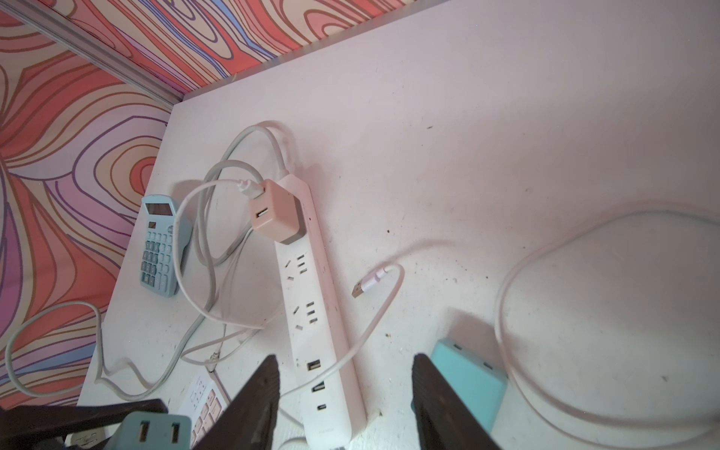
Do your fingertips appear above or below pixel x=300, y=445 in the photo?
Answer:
The fingertips appear above pixel x=300, y=445 in the photo.
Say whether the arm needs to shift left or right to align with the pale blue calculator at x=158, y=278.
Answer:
The pale blue calculator at x=158, y=278? left.
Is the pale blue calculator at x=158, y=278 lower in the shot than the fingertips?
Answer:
No.
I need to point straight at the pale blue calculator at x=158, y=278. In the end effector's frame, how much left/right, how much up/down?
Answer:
Shift 30.1 cm left and 16.0 cm down.
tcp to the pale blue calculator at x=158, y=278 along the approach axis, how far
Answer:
25.4 cm forward.
